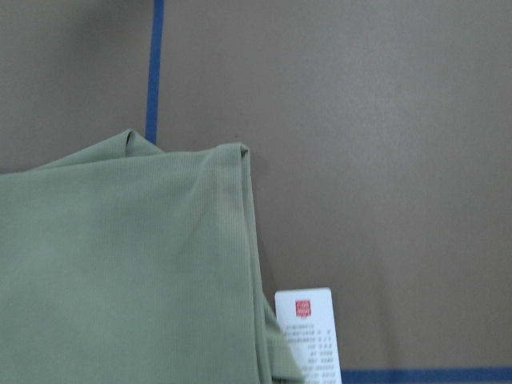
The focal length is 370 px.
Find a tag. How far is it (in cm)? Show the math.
Pixel: (305, 314)
Opposite edges: (287, 340), (335, 334)
Apparent span = √((335 − 287)² + (340 − 334)²) = 48 px
True span ≈ 3.4 cm
Distance = focal length × true span ÷ apparent span = 370 × 3.4 ÷ 48 = 26.2 cm
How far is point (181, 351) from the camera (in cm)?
26.2
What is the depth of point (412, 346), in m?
0.25
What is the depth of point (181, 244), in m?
0.28
